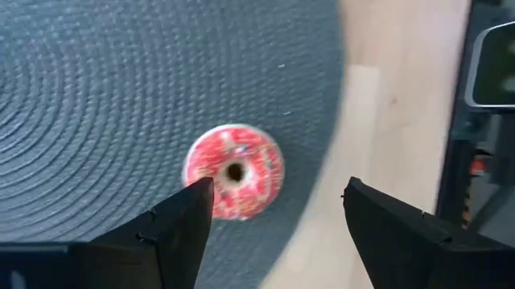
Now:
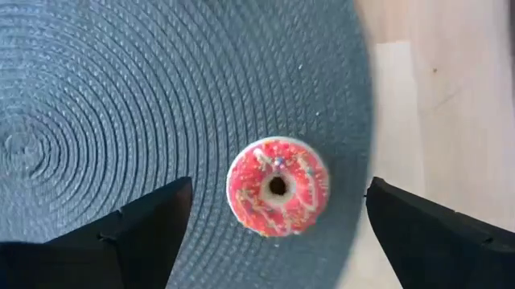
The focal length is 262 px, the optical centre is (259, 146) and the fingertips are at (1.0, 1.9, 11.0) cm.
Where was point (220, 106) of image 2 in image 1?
[197, 83]
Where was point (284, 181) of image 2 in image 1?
[242, 168]
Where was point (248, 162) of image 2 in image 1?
[212, 143]
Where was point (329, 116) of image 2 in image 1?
[297, 118]
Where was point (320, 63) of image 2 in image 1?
[301, 68]
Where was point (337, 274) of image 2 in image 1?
[271, 263]
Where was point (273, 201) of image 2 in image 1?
[229, 185]
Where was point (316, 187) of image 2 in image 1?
[271, 180]
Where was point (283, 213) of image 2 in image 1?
[235, 198]
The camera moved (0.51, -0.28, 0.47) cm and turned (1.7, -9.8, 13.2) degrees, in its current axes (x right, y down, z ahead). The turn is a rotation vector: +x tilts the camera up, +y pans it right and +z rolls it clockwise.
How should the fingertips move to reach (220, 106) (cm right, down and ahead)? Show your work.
Same point in image 1: (197, 83)
Lens distortion: small
Without the rotation = (197, 83) rotated by (-1.7, 9.8, -13.2) degrees = (231, 103)
Parallax in x = 231 - 220 = 11 px
Pixels from centre = 231 - 259 = -28 px
Depth = (focal length * move right - pixels from centre * move ahead) / parallax = (262 * 0.51 - (-28) * 0.47) / 11 = (133.62 - (-13.16)) / 11 = 146.78 / 11 = 13.3 cm
Right of the camera = (x - centre x) * depth / focal length = (220 - 259) * 13.3 / 262 = -2.0 cm
Down from the camera = (y - centre y) * depth / focal length = (106 - 146) * 13.3 / 262 = -2.0 cm
Offset = (right, down, depth) - fingertips = (-2.0, -2.0, 13.3) - (1.0, 1.9, 11.0) = (-3.0, -3.9, 2.3) cm
Between the fingers? no
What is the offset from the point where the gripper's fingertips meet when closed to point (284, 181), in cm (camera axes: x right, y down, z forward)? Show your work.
Same point in image 1: (242, 168)
Lens distortion: small, but the point shifts too little to triangulate reliably
Estimated depth ~ 11.8 cm
Right of the camera = (x - centre x) * depth / focal length = (284 - 259) * 11.8 / 262 = 1.1 cm
Down from the camera = (y - centre y) * depth / focal length = (181 - 146) * 11.8 / 262 = 1.6 cm
Offset = (right, down, depth) - fingertips = (1.1, 1.6, 11.8) - (1.0, 1.9, 11.0) = (0.1, -0.3, 0.8) cm
Between the fingers? maybe
